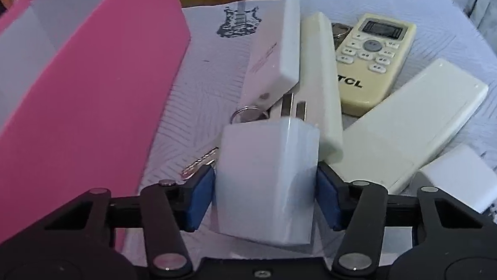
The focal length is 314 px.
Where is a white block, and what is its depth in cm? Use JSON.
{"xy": [266, 183], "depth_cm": 11.8}
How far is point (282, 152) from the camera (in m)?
0.12
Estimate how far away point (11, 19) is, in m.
0.27
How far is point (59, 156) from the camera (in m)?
0.12
